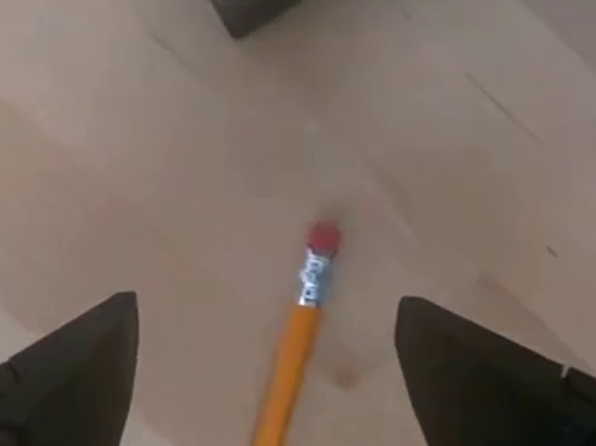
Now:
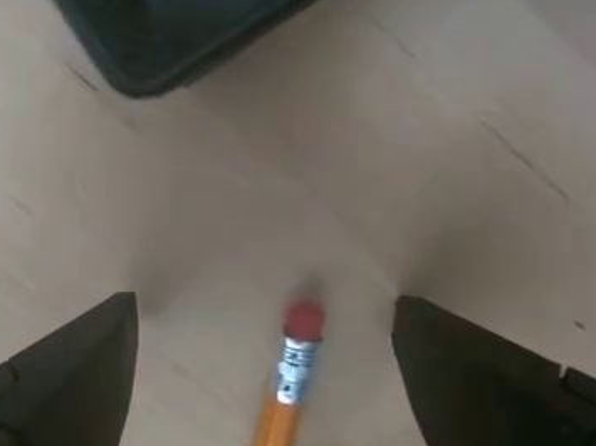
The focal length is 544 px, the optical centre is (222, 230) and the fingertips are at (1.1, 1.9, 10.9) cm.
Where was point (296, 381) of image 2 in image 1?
[317, 286]
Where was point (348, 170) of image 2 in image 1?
[362, 112]
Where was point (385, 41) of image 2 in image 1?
[395, 11]
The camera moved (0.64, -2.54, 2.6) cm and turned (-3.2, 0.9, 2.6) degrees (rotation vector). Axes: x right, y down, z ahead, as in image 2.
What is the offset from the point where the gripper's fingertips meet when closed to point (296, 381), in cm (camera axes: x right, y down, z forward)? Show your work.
In image 1: (317, 286)
Lens distortion: small
With the camera's turn undone = (317, 286) rotated by (3.2, -0.9, -2.6) degrees = (310, 251)
Shift in y = 251 − 381 = -130 px
Pixels from centre = 251 − 230 = 21 px
Depth = (focal length × move down − pixels from centre × move ahead) / shift = (544 × (-2.54) − 21 × 2.6) / (-130) = (-1381.76 − 54.6) / (-130) = -1436.36 / (-130) = 11.0 cm
Right of the camera = (x − centre x) × depth / focal length = (296 − 222) × 11.0 / 544 = 1.5 cm
Down from the camera = (y − centre y) × depth / focal length = (381 − 230) × 11.0 / 544 = 3.1 cm
From the fingertips = (right, down, depth) − fingertips = (1.5, 3.1, 11.0) − (1.1, 1.9, 10.9) = (0.4, 1.2, 0.1) cm
Would closing now pinch that exact spot? maybe
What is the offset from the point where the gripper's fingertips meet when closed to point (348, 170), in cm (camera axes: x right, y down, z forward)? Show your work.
In image 1: (362, 112)
Lens distortion: small
With the camera's turn undone = (362, 112) rotated by (3.2, -0.9, -2.6) degrees = (349, 74)
Shift in y = 74 − 170 = -96 px
Pixels from centre = 74 − 230 = -156 px
Depth = (focal length × move down − pixels from centre × move ahead) / shift = (544 × (-2.54) − (-156) × 2.6) / (-96) = (-1381.76 − (-405.6)) / (-96) = -976.16 / (-96) = 10.2 cm
Right of the camera = (x − centre x) × depth / focal length = (348 − 222) × 10.2 / 544 = 2.4 cm
Down from the camera = (y − centre y) × depth / focal length = (170 − 230) × 10.2 / 544 = -1.1 cm
From the fingertips = (right, down, depth) − fingertips = (2.4, -1.1, 10.2) − (1.1, 1.9, 10.9) = (1.3, -3.0, -0.7) cm
Would closing now pinch that exact spot? no
